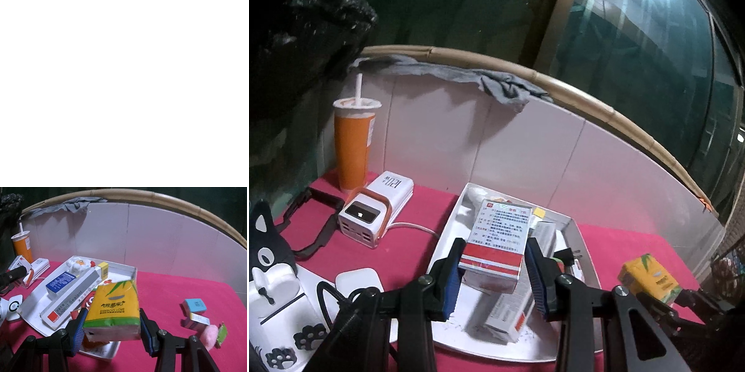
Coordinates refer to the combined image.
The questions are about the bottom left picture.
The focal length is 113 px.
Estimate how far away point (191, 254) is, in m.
0.353
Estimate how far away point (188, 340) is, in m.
0.062
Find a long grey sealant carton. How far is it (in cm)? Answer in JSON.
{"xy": [74, 297], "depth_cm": 23.8}
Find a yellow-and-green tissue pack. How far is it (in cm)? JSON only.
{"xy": [115, 310], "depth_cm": 9.5}
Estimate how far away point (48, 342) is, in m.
0.067
